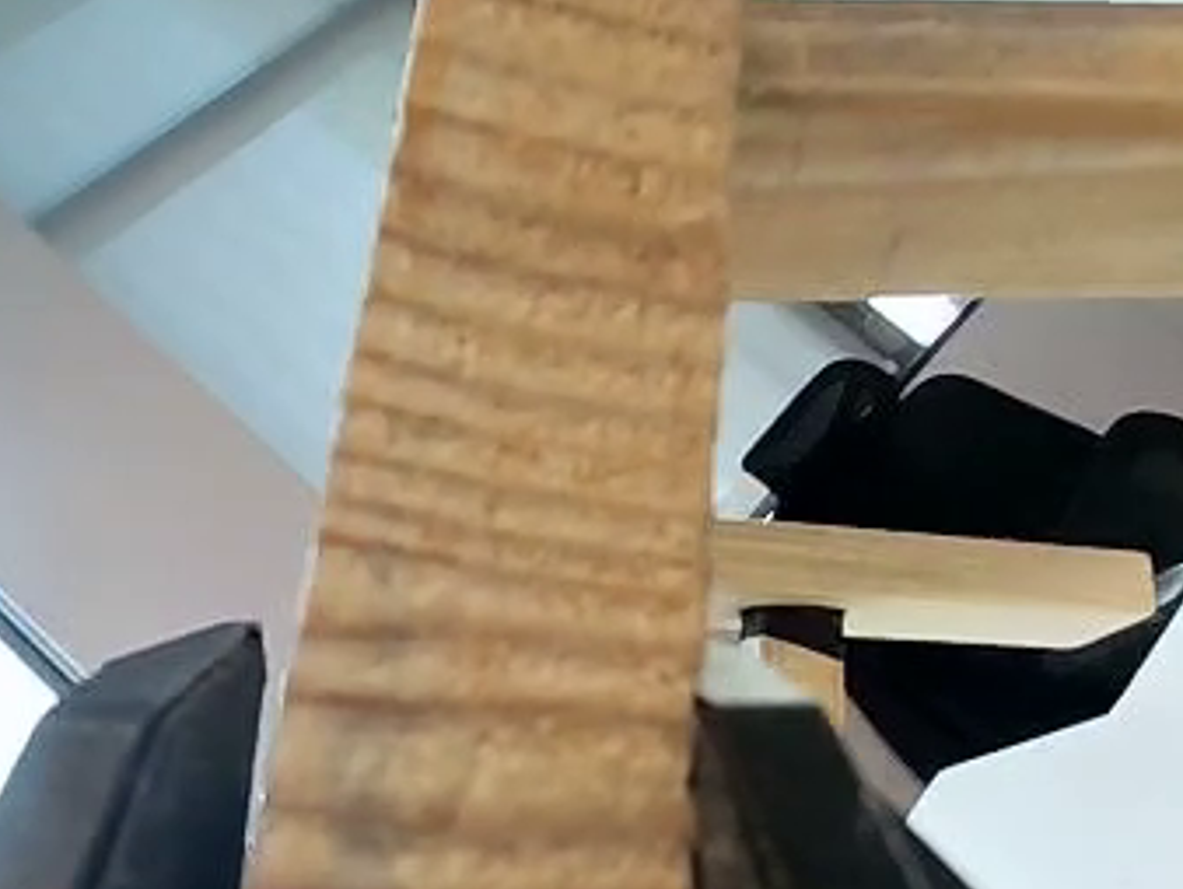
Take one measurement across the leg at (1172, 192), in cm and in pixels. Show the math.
True size ≈ 3.7 cm
Edge pixels: (1172, 8), (1172, 295)
Size in the image = 295 - 8 = 287 px
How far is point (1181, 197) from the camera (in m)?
0.125
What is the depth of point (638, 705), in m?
0.075
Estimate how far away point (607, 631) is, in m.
0.077
